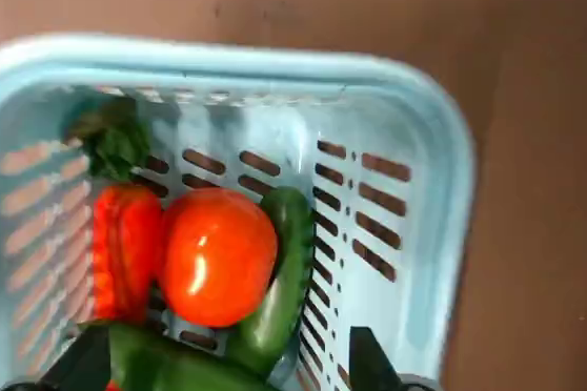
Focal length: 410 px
Lateral offset direction of the tomato near [219, 256] relative to the TCP: left or right?
Answer:
left
what correction lines the end effector up with the basket near [422, 250]? horizontal and vertical
Report lengths in mm. Roughly is fine. Just the number. Use signs: + is left and up.
Answer:
(-83, 23)
Give the along-axis distance from the fingertip plane to the tomato near [219, 256]. Report lengths in mm. Roughly is fine. Just the number.
Answer:
86
The basket near [422, 250]: still ahead of the fingertips after they advance 12 millimetres in the direction they face?
Answer:
yes
